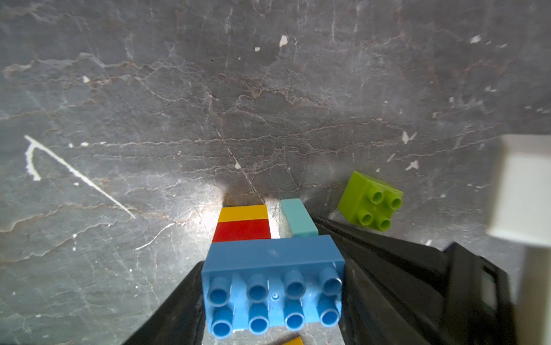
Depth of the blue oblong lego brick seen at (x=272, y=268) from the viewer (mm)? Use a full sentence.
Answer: The blue oblong lego brick seen at (x=272, y=268) lies at roughly 78 millimetres from the camera.
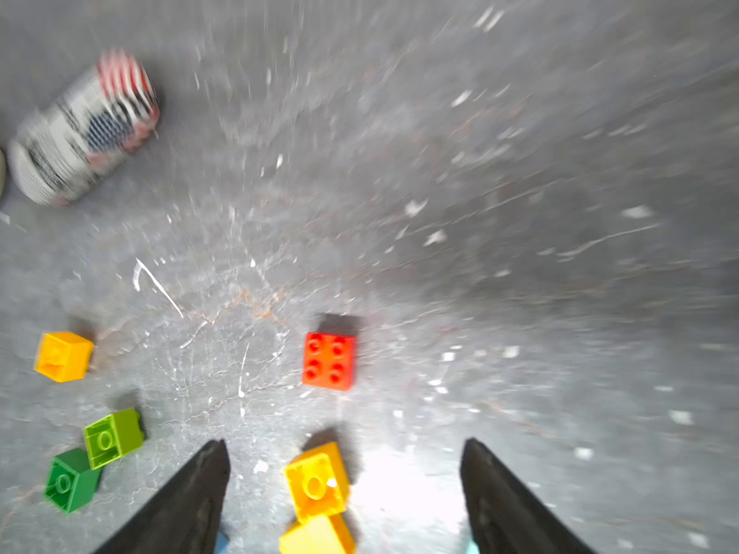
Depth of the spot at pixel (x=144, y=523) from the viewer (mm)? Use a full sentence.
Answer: The spot at pixel (x=144, y=523) lies at roughly 62 millimetres from the camera.
